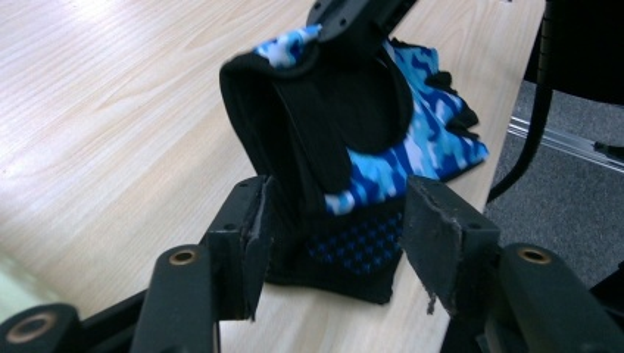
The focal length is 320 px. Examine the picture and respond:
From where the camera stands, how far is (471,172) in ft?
0.67

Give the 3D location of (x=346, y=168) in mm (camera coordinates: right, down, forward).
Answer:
(12, -3, 113)

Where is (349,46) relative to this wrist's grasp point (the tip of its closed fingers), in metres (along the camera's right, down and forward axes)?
(0.004, -0.056, 0.005)

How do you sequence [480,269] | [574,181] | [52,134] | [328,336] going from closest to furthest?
[480,269]
[328,336]
[52,134]
[574,181]

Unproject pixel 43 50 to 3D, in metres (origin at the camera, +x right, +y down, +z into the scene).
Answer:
(-0.222, -0.104, 0.262)

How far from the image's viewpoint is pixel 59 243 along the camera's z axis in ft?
0.56

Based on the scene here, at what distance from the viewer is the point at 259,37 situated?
280 millimetres

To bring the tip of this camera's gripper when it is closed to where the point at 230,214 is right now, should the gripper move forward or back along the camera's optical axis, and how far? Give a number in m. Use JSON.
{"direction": "back", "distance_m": 0.036}

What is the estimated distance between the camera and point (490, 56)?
0.885 feet

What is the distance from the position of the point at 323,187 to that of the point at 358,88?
0.156 feet

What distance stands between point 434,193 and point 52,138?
24.2 cm

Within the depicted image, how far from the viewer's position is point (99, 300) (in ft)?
0.51

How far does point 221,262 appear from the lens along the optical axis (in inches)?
2.80

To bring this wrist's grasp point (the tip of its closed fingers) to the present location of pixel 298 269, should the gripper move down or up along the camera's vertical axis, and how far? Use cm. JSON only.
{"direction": "down", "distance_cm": 3.8}

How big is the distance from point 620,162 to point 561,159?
18.1 centimetres

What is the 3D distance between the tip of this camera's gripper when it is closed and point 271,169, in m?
0.03

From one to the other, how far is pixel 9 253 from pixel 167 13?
0.23 m

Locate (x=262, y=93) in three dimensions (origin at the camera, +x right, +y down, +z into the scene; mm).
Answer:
(-17, -28, 109)

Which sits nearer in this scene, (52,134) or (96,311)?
(96,311)

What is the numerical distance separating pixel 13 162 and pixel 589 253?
120.2cm

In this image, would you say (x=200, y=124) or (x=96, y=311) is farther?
(x=200, y=124)

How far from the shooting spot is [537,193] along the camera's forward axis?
100.8 cm

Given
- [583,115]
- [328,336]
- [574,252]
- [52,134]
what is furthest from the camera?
[583,115]

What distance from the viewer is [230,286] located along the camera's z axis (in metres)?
0.07

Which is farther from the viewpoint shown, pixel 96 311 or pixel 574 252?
pixel 574 252

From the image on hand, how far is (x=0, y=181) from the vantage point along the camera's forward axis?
19.1cm

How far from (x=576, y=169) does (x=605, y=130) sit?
26.1 centimetres
